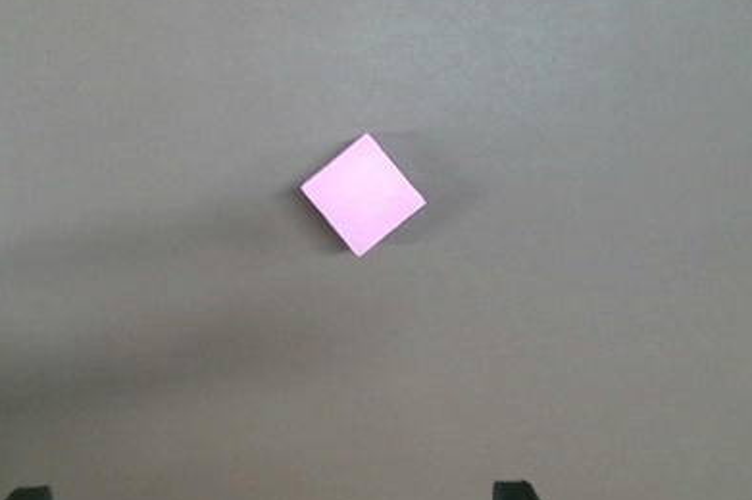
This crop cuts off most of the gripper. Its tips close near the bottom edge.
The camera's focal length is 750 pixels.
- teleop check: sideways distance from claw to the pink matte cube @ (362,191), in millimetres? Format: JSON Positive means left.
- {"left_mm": -39}
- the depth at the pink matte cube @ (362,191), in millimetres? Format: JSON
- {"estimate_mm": 504}
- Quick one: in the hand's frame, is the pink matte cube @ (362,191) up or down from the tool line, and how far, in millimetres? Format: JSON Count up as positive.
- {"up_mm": 41}
